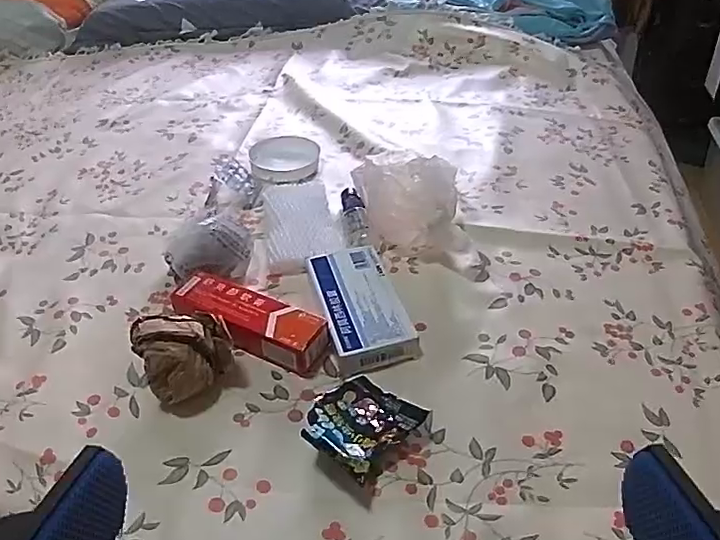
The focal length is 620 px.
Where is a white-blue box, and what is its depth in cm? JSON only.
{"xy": [360, 313], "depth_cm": 51.1}
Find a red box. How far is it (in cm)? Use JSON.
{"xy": [250, 320], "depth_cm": 49.3}
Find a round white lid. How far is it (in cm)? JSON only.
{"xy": [285, 158], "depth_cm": 73.6}
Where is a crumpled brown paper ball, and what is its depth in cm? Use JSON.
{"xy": [180, 360], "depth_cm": 43.8}
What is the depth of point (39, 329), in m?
0.525
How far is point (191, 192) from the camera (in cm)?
69.9
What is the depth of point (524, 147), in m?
0.780
